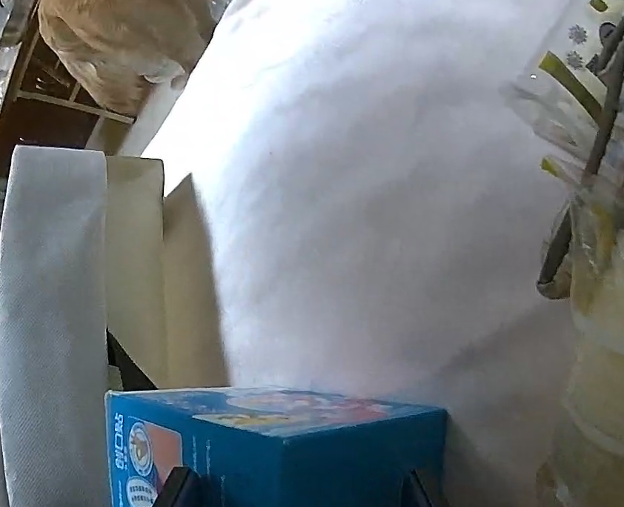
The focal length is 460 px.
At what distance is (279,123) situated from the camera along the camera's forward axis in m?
0.216

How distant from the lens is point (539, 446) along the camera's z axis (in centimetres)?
10.4

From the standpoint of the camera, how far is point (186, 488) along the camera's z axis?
0.299ft

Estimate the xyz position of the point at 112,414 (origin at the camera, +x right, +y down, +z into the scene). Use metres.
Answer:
(-0.066, 0.050, 0.132)

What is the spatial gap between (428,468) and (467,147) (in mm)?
100

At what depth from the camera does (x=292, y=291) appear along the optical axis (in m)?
0.188

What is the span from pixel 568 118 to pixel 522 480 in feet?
0.342

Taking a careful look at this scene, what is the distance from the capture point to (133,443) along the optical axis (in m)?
0.121

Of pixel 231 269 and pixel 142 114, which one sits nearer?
pixel 231 269

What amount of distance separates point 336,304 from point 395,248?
1.28 inches

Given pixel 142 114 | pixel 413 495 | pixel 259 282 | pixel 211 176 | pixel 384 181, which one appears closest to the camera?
pixel 413 495

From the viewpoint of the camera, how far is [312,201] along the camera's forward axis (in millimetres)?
189

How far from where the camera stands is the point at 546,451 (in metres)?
0.102

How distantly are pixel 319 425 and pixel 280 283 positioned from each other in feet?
0.333

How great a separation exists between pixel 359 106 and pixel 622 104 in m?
0.102

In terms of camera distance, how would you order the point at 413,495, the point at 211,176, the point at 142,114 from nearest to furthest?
the point at 413,495, the point at 211,176, the point at 142,114

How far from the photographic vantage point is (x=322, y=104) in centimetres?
19.6

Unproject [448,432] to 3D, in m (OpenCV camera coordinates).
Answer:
(0.042, 0.052, 0.126)

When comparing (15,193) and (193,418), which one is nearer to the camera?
(193,418)

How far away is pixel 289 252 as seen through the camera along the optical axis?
194 mm

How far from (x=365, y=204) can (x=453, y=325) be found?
5.7cm

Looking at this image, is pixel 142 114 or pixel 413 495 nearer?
pixel 413 495

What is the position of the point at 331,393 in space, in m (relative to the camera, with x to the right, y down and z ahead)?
(0.007, 0.051, 0.162)
